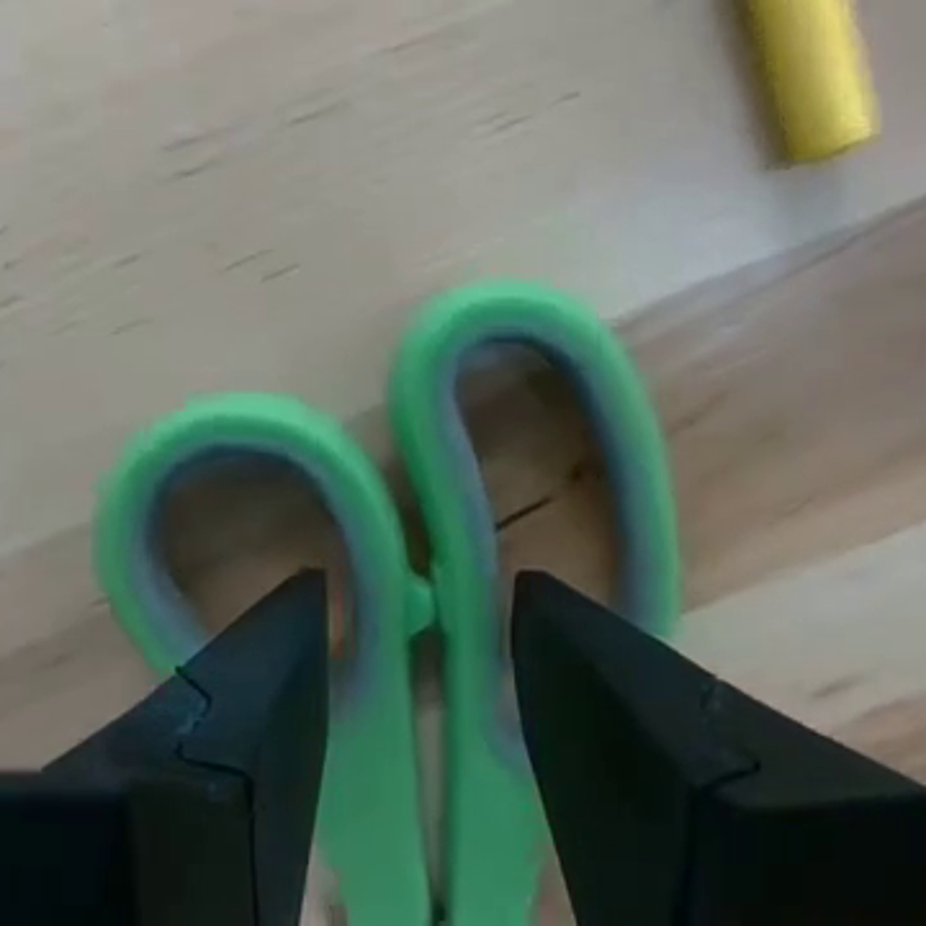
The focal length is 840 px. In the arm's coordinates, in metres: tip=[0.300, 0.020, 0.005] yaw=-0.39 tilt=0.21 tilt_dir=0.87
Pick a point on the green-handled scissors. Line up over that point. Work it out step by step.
Green-handled scissors: pixel (402, 556)
Going straight down, the gripper lands at: (428, 609)
Error right in the image ≈ -0.003 m
Error up in the image ≈ 0.007 m
Image right, in the arm's axes = (cos(yaw), sin(yaw)) = (cos(-0.39), sin(-0.39)) = (0.925, -0.380)
Image up, in the arm's axes = (-sin(yaw), cos(yaw)) = (0.380, 0.925)
Move = error right × image right + error up × image up = -0.003 × (0.925, -0.380) + 0.007 × (0.380, 0.925) = (0.000, 0.008) m
New position = tip + move = (0.300, 0.020) + (0.000, 0.008) = (0.300, 0.028) m
Length of the move = √(0.000² + 0.008²) = 0.008 m
Lined up already (within 0.02 m)? 0.008 < 0.02, so yes
